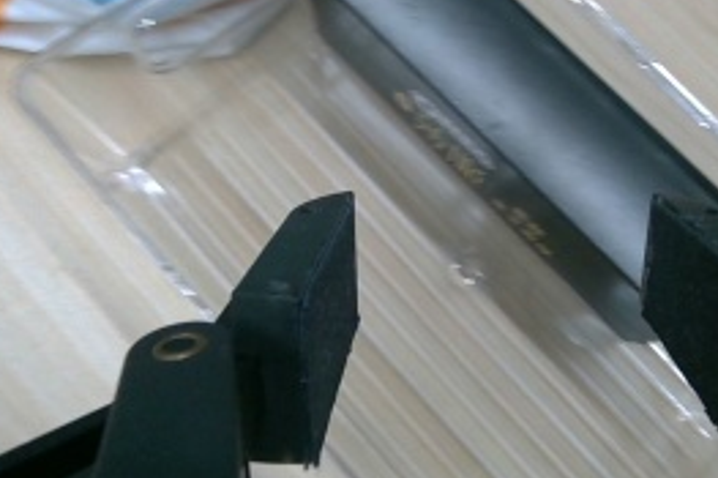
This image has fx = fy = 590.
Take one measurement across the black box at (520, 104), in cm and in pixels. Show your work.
Real size ≈ 6.3 cm
Edges: (457, 170), (570, 55)
Size in the image = sqrt((570 - 457)^2 + (170 - 55)^2) = 161 px
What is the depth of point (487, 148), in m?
0.204
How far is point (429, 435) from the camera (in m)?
0.229
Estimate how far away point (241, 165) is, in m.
0.247
